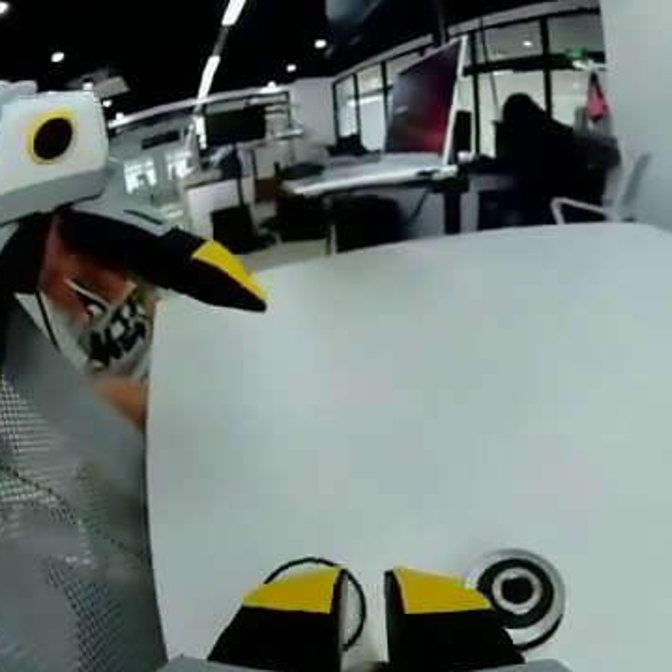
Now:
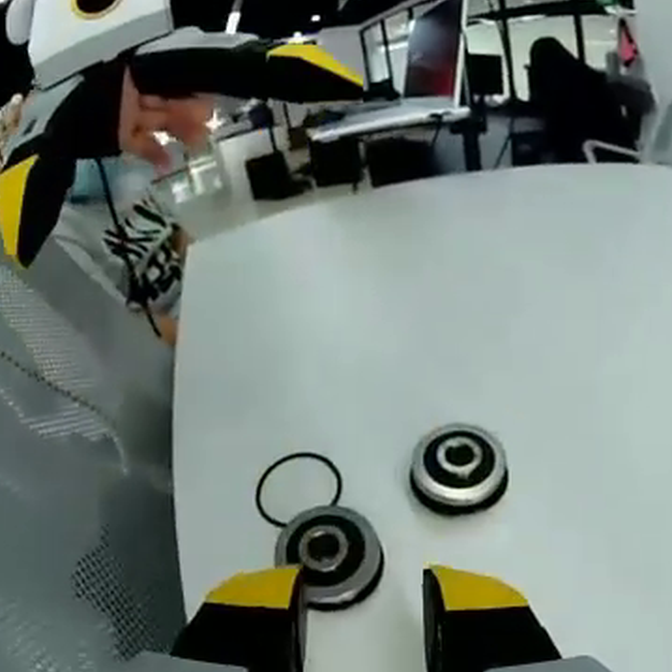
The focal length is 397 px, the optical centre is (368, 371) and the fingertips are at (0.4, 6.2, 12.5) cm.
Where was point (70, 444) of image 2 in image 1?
[31, 541]
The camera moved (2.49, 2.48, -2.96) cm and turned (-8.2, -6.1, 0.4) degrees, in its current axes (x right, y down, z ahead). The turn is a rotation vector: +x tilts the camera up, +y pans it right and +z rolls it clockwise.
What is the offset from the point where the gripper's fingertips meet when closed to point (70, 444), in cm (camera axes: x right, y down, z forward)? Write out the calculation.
Match in image 1: (31, 541)
Lens distortion: too large to triangulate
Estimated depth: about 17.5 cm
Right of the camera: about -16.8 cm
Down from the camera: about 4.1 cm
From the fingertips = (right, down, depth) - fingertips = (-16.8, 4.1, 17.5) - (0.4, 6.2, 12.5) = (-17.2, -2.1, 5.0) cm
Would the fingertips close on that exact spot? no
